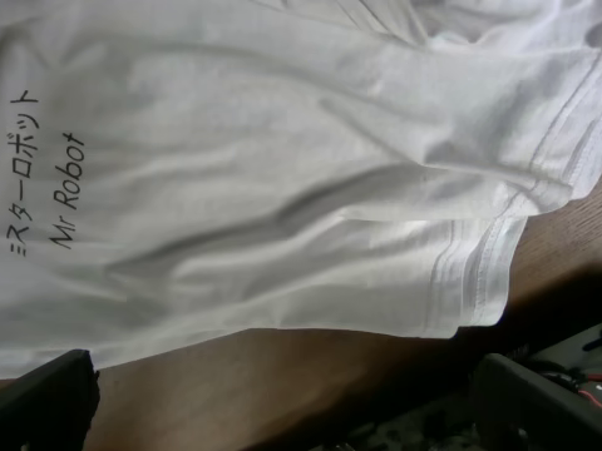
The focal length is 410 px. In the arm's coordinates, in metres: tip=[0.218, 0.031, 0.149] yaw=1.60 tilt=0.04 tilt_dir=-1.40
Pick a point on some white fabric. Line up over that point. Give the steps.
White fabric: at (332, 142)
Going straight down, the gripper lands at: (296, 168)
Offset right in the picture: about 0.021 m
Offset up in the picture: about 0.015 m
Picture right, in the arm's axes = (cos(yaw), sin(yaw)) = (cos(1.60), sin(1.60)) = (-0.029, 1.000)
Picture up, in the arm's axes = (-sin(yaw), cos(yaw)) = (-1.000, -0.029)
Move = offset right * picture right + offset up * picture up = 0.021 * (-0.029, 1.000) + 0.015 * (-1.000, -0.029) = (-0.016, 0.021) m
Target = tip + move = (0.218, 0.031) + (-0.016, 0.021) = (0.202, 0.052) m
Length of the move = sqrt((-0.016)^2 + 0.021^2) = 0.026 m
Already lined up (within 0.02 m)? 0.026 >= 0.02, so no
